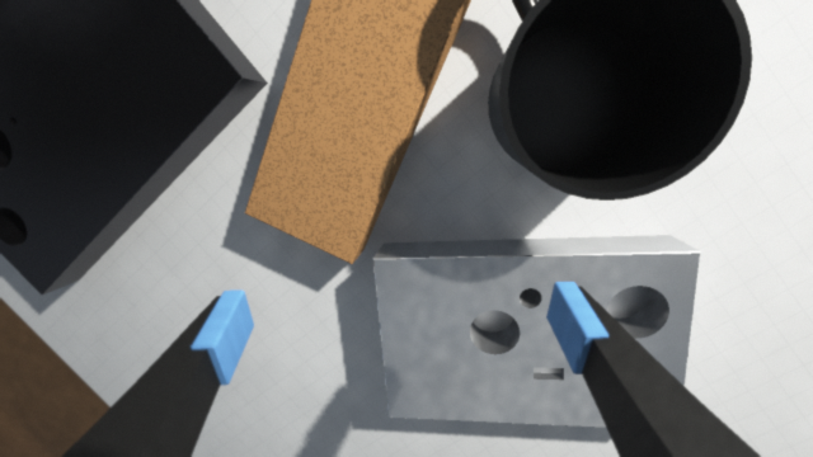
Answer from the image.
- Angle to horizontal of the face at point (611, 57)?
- Approximately 0°
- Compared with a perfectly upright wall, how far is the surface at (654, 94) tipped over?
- Approximately 0°
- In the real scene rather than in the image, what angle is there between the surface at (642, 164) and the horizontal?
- Approximately 90°
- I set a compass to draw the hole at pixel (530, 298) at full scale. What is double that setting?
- Approximately 1cm
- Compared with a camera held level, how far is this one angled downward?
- Approximately 73°
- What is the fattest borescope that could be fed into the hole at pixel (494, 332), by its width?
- Approximately 3cm
